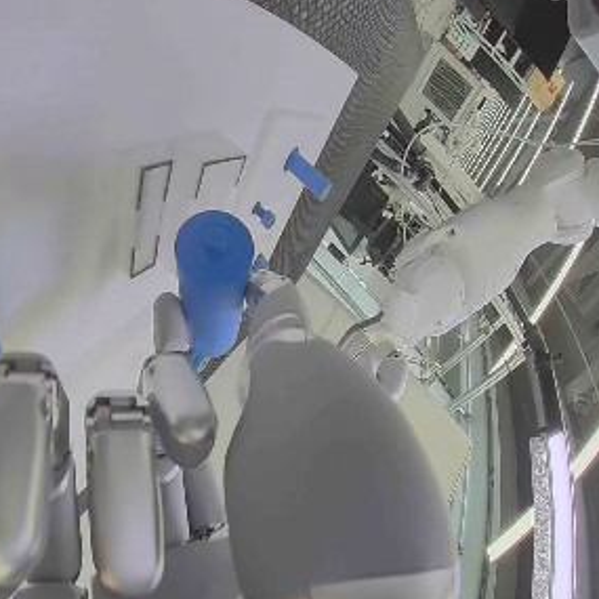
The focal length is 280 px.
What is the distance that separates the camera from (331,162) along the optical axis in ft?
1.330

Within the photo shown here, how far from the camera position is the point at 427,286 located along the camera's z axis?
0.352m

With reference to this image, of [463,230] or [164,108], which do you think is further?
[463,230]

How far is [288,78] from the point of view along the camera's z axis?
0.602ft

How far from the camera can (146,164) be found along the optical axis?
0.343 ft

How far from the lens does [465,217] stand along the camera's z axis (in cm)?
36.9

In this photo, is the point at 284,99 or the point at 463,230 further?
the point at 463,230

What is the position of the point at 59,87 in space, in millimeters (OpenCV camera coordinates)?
(-72, -61, 63)

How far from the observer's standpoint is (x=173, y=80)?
106 millimetres

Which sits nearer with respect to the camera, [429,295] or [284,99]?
[284,99]

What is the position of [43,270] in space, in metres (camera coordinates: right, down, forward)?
(-0.107, -0.016, 0.089)

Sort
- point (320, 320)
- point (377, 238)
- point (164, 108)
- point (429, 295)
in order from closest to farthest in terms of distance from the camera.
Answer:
point (164, 108), point (429, 295), point (320, 320), point (377, 238)

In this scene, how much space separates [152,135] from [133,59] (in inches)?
1.28

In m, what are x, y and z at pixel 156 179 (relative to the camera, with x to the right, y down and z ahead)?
(-0.062, -0.046, 0.115)

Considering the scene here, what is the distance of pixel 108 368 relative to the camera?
176mm

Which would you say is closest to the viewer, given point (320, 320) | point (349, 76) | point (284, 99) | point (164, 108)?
point (164, 108)

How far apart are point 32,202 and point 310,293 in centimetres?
122.4

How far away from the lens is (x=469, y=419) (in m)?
2.125

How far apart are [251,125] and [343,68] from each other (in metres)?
0.135

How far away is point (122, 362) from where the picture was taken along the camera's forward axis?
0.193 metres

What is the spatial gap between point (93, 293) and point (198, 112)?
0.095 metres

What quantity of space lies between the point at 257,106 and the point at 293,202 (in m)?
0.184

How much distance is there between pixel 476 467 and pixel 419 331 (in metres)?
2.195
